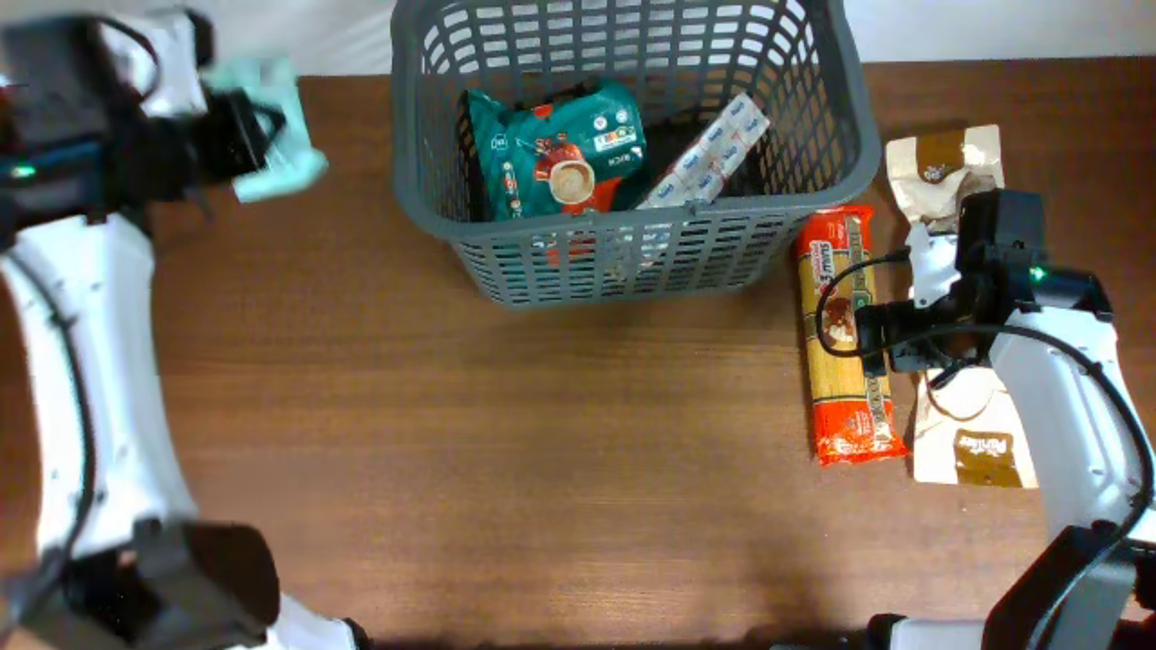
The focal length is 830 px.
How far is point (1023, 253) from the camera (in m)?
0.634
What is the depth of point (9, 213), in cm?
44.9
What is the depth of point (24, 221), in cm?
44.8
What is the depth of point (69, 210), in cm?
45.0
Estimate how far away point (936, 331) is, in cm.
70.4
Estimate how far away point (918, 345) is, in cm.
74.9
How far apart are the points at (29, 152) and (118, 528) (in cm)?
21.9
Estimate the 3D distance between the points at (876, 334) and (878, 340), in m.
0.005
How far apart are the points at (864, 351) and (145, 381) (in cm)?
59.6
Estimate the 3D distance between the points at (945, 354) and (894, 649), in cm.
24.9
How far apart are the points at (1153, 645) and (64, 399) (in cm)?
59.3
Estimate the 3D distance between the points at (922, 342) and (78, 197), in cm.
65.5
